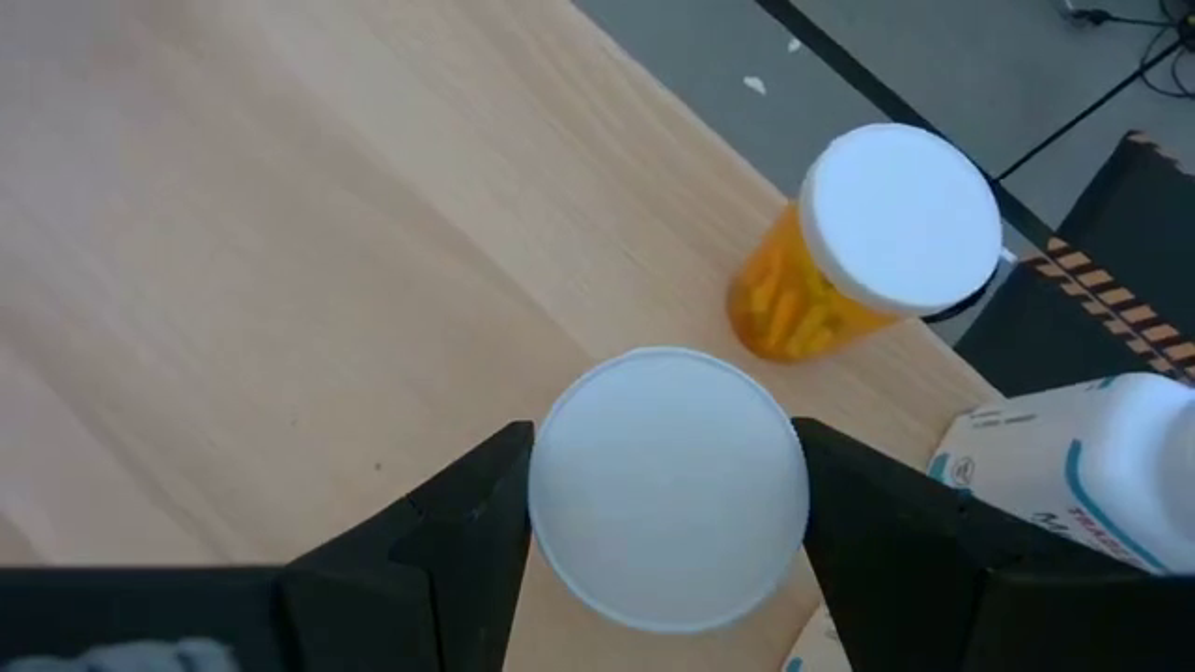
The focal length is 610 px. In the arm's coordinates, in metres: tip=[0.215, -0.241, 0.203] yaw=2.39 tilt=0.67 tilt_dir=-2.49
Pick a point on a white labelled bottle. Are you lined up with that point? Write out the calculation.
White labelled bottle: pixel (1102, 475)
Going straight down, the gripper lands at: (658, 442)
Offset right in the picture ~ 0.102 m
Offset up in the picture ~ -0.003 m
Picture right, in the arm's axes = (cos(yaw), sin(yaw)) = (cos(2.39), sin(2.39)) = (-0.731, 0.683)
Picture up, in the arm's axes = (-sin(yaw), cos(yaw)) = (-0.683, -0.731)
Move = offset right * picture right + offset up * picture up = 0.102 * (-0.731, 0.683) + (-0.003) * (-0.683, -0.731) = (-0.073, 0.072) m
Goal = tip + move = (0.215, -0.241) + (-0.073, 0.072) = (0.142, -0.169) m
Length of the move = sqrt((-0.073)**2 + 0.072**2) = 0.103 m
Lined up (within 0.02 m)? 0.103 >= 0.02, so no
